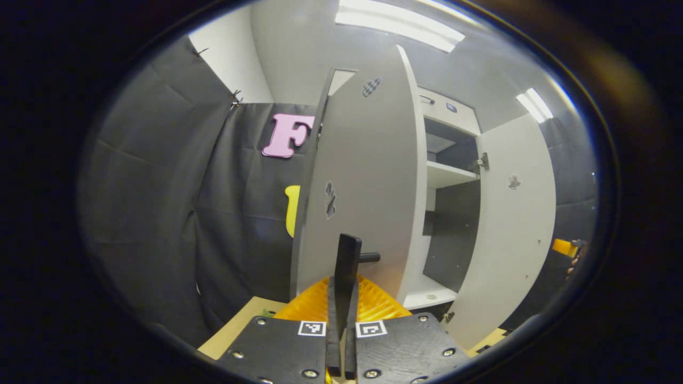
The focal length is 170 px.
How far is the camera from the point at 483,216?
0.610 feet

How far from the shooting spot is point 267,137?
425mm

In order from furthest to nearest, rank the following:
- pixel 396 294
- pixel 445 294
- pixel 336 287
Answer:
1. pixel 445 294
2. pixel 336 287
3. pixel 396 294

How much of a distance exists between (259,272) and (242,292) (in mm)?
135

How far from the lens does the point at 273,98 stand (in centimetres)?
101.8

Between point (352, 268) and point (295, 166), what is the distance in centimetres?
37.9

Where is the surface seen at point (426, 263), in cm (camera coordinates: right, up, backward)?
(17.9, -16.3, -29.8)

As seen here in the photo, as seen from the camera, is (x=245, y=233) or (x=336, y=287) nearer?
(x=336, y=287)

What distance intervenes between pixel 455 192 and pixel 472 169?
6.1cm

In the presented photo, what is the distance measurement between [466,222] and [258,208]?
1.539 ft

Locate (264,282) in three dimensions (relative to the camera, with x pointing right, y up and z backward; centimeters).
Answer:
(-22.6, -29.5, -40.6)

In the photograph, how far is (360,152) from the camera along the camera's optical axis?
0.16m

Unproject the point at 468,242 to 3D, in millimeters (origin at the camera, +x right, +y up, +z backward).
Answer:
(202, -86, -206)

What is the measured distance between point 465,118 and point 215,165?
24.49 inches

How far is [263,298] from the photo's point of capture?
0.40m

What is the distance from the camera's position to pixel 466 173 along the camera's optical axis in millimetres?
209

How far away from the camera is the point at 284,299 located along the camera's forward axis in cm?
40.8

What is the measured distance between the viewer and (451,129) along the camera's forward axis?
220mm

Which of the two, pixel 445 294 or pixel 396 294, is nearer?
pixel 396 294

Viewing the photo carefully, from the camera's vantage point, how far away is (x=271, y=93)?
96.6 centimetres

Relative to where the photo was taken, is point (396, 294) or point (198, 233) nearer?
point (396, 294)

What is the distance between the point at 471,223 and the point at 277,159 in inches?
18.33

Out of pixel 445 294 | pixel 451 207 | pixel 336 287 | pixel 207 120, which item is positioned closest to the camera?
pixel 336 287
